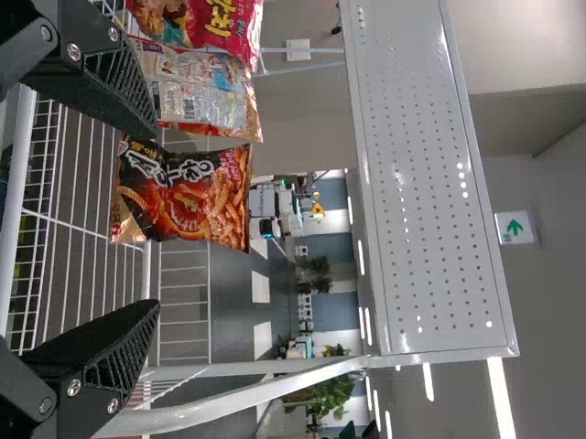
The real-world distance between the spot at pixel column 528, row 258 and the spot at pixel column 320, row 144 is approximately 1.60m.
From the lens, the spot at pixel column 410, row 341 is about 0.51m away.
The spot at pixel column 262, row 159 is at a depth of 2.22m.
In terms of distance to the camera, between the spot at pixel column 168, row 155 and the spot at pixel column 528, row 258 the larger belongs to the spot at pixel column 528, row 258.
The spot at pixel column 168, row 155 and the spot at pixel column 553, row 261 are 2.54m apart.
